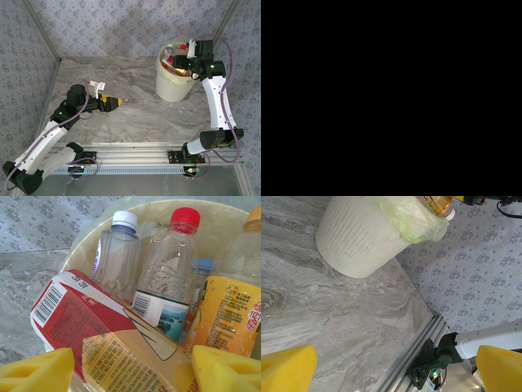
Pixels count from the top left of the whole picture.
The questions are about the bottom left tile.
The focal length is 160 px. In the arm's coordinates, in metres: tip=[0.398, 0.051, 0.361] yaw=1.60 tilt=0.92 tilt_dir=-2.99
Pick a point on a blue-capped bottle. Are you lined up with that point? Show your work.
Blue-capped bottle: at (202, 263)
Where the gripper would land if it went straight down: (132, 354)
Error right in the picture ≈ 0.079 m
Error up in the picture ≈ 0.114 m
Picture right, in the arm's axes = (cos(yaw), sin(yaw)) = (cos(1.60), sin(1.60)) = (-0.029, 1.000)
Picture up, in the arm's axes = (-sin(yaw), cos(yaw)) = (-1.000, -0.029)
Move = error right * picture right + error up * picture up = 0.079 * (-0.029, 1.000) + 0.114 * (-1.000, -0.029) = (-0.116, 0.076) m
Target = tip + move = (0.398, 0.051) + (-0.116, 0.076) = (0.282, 0.127) m
Length of the move = sqrt((-0.116)^2 + 0.076^2) = 0.139 m
Lined up (within 0.02 m)? 0.139 >= 0.02, so no
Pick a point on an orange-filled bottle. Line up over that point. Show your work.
Orange-filled bottle: at (228, 314)
Where the gripper would land if it went straight down: (132, 354)
Error right in the picture ≈ 0.078 m
Error up in the picture ≈ 0.035 m
Picture right, in the arm's axes = (cos(yaw), sin(yaw)) = (cos(1.60), sin(1.60)) = (-0.029, 1.000)
Picture up, in the arm's axes = (-sin(yaw), cos(yaw)) = (-1.000, -0.029)
Move = error right * picture right + error up * picture up = 0.078 * (-0.029, 1.000) + 0.035 * (-1.000, -0.029) = (-0.037, 0.077) m
Target = tip + move = (0.398, 0.051) + (-0.037, 0.077) = (0.361, 0.128) m
Length of the move = sqrt((-0.037)^2 + 0.077^2) = 0.085 m
Lined up before the move (within 0.02 m)? 0.085 >= 0.02, so no
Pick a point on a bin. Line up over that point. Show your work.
Bin: at (81, 249)
Where the gripper would land if it went straight down: (132, 354)
Error right in the picture ≈ -0.070 m
Error up in the picture ≈ 0.132 m
Picture right, in the arm's axes = (cos(yaw), sin(yaw)) = (cos(1.60), sin(1.60)) = (-0.029, 1.000)
Picture up, in the arm's axes = (-sin(yaw), cos(yaw)) = (-1.000, -0.029)
Move = error right * picture right + error up * picture up = -0.070 * (-0.029, 1.000) + 0.132 * (-1.000, -0.029) = (-0.130, -0.074) m
Target = tip + move = (0.398, 0.051) + (-0.130, -0.074) = (0.268, -0.023) m
Length of the move = sqrt((-0.130)^2 + (-0.074)^2) = 0.150 m
Lined up before the move (within 0.02 m)? 0.150 >= 0.02, so no
